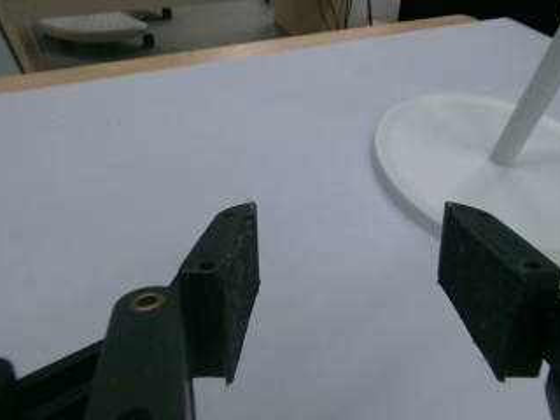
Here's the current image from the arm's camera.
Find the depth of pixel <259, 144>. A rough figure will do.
31 centimetres
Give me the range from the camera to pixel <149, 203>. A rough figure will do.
26 centimetres
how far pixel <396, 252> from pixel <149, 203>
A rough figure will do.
16 centimetres
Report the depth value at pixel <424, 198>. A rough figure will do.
26 centimetres
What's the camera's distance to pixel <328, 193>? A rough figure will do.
27 centimetres
